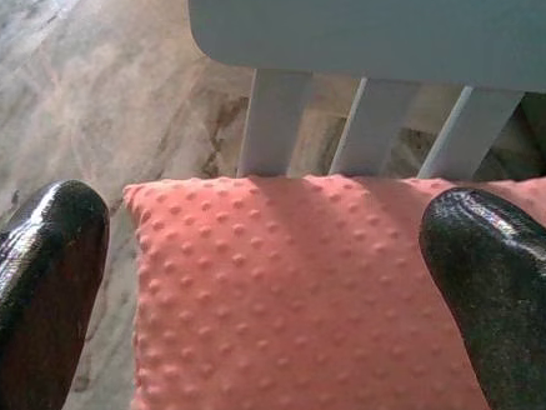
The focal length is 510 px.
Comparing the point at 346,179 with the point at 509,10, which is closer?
the point at 509,10

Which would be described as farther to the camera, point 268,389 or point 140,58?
point 140,58

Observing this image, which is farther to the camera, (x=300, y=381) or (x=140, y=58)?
(x=140, y=58)

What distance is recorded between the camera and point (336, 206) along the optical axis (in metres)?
0.440

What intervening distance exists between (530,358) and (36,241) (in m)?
0.072

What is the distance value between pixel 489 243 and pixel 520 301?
11 millimetres

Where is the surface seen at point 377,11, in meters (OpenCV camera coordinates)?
(0.072, -0.132, 0.344)

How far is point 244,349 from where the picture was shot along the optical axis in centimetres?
38.0

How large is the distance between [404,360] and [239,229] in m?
0.160

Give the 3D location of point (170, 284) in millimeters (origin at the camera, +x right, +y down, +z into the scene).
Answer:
(-81, 62, 399)

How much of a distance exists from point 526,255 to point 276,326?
323 millimetres

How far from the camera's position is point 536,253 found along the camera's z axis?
0.075 m

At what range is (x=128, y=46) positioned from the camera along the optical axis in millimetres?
943

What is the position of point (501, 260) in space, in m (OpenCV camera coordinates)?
(0.035, 0.008, 0.081)

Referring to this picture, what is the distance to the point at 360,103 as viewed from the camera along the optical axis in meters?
0.428

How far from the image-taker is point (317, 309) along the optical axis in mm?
393

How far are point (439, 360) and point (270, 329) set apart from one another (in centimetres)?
12.7

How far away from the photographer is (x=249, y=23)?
342mm

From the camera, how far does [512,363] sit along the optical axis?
7.9 centimetres

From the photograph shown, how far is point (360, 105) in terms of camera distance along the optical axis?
0.429m

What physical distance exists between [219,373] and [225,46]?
23.7cm

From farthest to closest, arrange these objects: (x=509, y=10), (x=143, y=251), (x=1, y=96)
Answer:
(x=1, y=96)
(x=143, y=251)
(x=509, y=10)

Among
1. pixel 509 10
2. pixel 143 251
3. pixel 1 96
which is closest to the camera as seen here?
pixel 509 10
